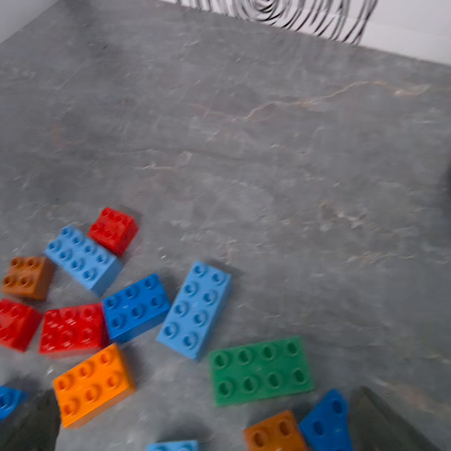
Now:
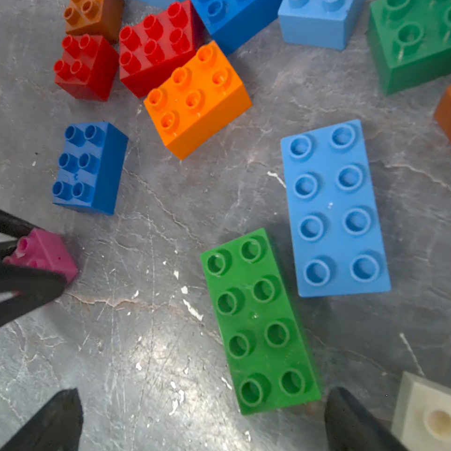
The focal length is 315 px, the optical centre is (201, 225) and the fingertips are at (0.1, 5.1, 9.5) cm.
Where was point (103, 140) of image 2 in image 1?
[12, 408]
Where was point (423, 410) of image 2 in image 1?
out of view
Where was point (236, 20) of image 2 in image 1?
[130, 331]
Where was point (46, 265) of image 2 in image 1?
out of view
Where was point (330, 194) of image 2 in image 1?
out of view
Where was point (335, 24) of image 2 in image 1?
[190, 358]
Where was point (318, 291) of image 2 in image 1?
out of view
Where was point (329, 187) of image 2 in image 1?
out of view
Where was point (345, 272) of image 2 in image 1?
out of view
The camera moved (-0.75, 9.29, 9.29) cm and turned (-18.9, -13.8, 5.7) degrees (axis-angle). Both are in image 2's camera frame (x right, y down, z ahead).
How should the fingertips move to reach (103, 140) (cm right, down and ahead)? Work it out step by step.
Same point in image 1: (12, 408)
Lens distortion: small, but non-square pixels can throw off triangulation
Depth by eye ~ 18.2 cm
Right of the camera ~ -5.7 cm
Down from the camera ~ -4.6 cm
From the fingertips = (right, down, depth) - fingertips = (-5.7, -4.6, 18.2) - (0.1, 5.1, 9.5) = (-5.8, -9.7, 8.7) cm
Is that point where the fingertips would close? no
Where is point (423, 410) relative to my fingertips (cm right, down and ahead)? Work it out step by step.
Same point in image 1: out of view, so can't triangulate
Depth by eye ~ 10.1 cm
Right of the camera ~ 7.1 cm
Down from the camera ~ 5.5 cm
From the fingertips = (right, down, depth) - fingertips = (7.1, 5.5, 10.1) - (0.1, 5.1, 9.5) = (7.0, 0.4, 0.6) cm
Is that point where the fingertips would close? no
